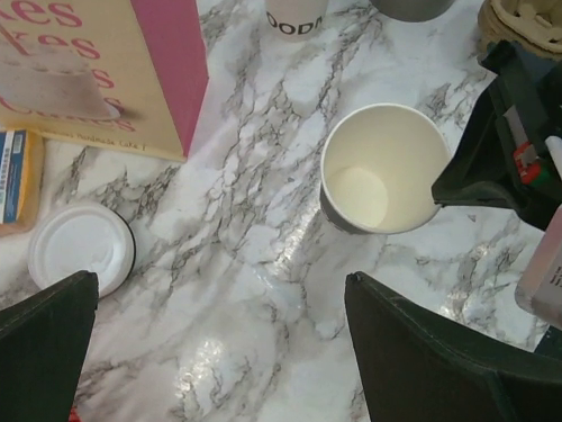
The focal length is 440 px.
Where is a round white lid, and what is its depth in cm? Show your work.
Position in the image: (83, 235)
Edges: (31, 241), (133, 254)
Apparent span = sqrt((133 - 31)**2 + (254 - 241)**2) = 103 px
Real span ~ 9.5 cm
Distance = focal length * real span / apparent span = 440 * 9.5 / 103 = 40.6 cm
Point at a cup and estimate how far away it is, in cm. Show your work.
Position in the image: (386, 153)
Edges: (384, 104), (384, 232)
Apparent span = 232 - 104 = 128 px
Real span ~ 9.7 cm
Distance = focal length * real span / apparent span = 440 * 9.7 / 128 = 33.3 cm
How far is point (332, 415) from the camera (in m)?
0.39
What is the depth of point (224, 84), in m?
0.49
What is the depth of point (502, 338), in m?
0.40
